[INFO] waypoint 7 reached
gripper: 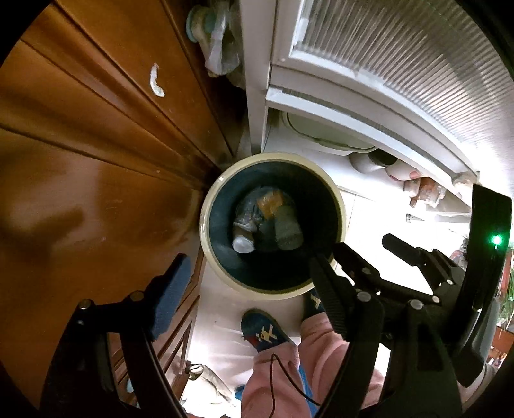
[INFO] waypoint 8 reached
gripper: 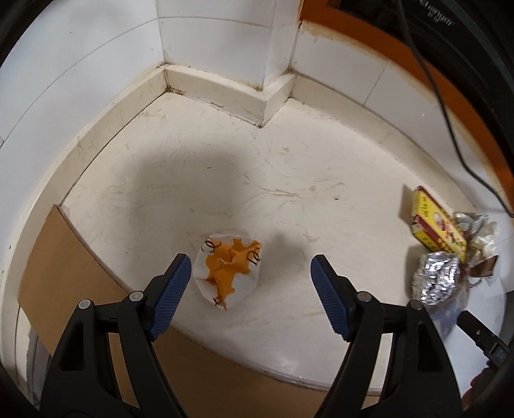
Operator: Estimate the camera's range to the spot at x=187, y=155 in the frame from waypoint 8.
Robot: 21.8 centimeters
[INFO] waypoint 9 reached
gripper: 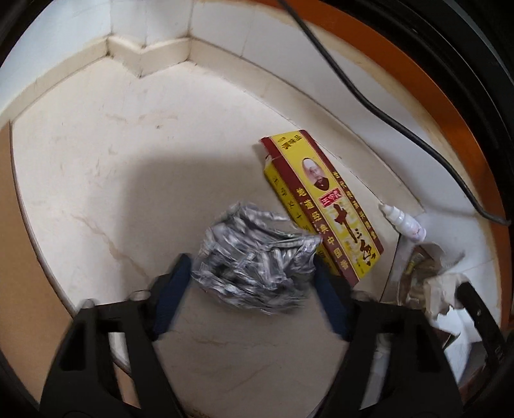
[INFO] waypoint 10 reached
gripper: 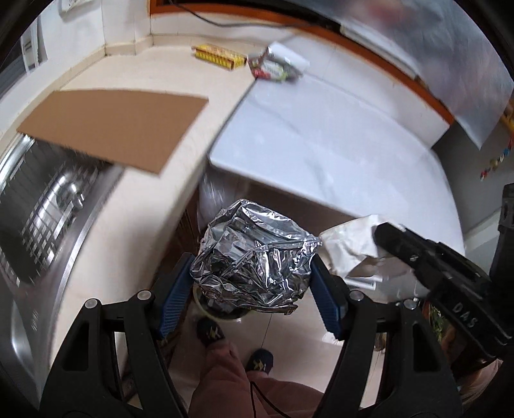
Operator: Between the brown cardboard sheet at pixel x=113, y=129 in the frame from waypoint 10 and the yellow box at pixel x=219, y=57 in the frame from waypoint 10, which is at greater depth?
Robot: the yellow box
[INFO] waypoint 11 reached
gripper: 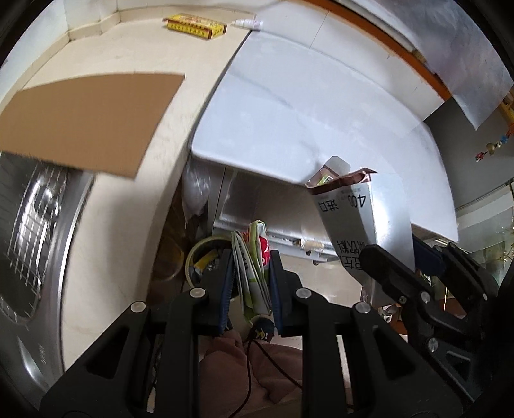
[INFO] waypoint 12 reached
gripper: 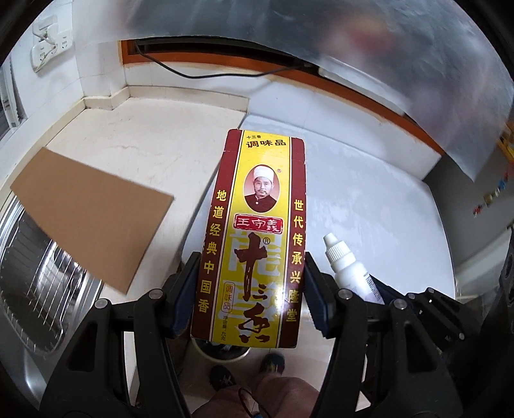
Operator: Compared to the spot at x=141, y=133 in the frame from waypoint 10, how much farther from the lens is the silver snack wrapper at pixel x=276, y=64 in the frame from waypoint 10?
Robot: 11.1 centimeters
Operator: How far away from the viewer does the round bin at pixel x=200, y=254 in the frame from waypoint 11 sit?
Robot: 72.4 centimeters
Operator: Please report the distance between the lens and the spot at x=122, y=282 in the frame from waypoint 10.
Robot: 15.4 centimeters
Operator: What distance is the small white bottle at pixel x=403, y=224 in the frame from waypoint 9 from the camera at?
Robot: 19.6 centimeters
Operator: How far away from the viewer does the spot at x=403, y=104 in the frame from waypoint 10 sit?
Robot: 40.3 centimeters
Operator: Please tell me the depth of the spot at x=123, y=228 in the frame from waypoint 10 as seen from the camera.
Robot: 18.2 centimeters
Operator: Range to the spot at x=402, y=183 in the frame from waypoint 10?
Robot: 31.4 centimeters
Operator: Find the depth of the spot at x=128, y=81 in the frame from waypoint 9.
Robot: 22.0 centimeters
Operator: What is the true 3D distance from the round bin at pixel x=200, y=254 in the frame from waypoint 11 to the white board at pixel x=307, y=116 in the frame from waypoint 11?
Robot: 62.3 centimeters
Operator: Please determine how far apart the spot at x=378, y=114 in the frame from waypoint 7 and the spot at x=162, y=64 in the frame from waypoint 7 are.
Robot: 17.0 centimeters
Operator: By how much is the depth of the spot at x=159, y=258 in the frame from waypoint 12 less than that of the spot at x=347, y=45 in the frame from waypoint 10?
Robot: 9.3 centimeters
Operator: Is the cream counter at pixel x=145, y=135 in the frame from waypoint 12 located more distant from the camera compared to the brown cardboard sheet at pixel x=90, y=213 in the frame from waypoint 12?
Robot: yes
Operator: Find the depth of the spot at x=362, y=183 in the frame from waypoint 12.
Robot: 41.5 centimeters
